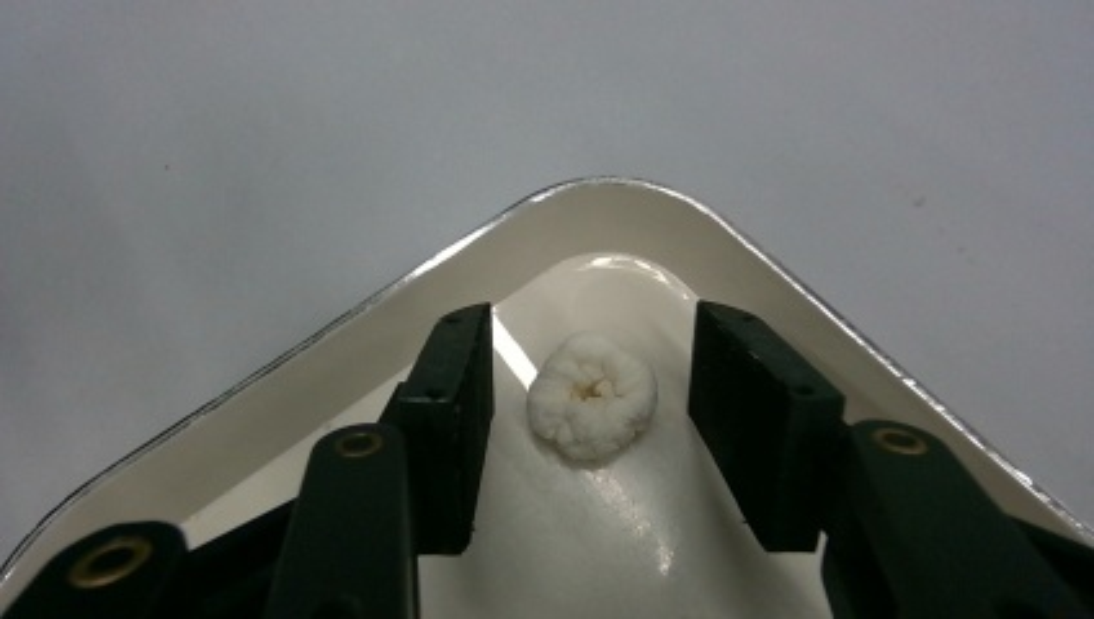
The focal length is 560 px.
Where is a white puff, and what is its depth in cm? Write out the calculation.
Position in the image: (594, 385)
Endpoints: (542, 367), (639, 432)
Span in the image = sqrt((639 - 542)^2 + (432 - 367)^2) = 117 px
Physical span ≈ 2.2 cm
Distance from the camera = focal length * physical span / span in the image = 560 * 2.2 / 117 = 10.5 cm
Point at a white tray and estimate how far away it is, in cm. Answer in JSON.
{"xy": [617, 540], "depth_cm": 10.2}
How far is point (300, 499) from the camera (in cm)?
5.5
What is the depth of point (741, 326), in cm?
8.3
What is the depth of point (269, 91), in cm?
16.4
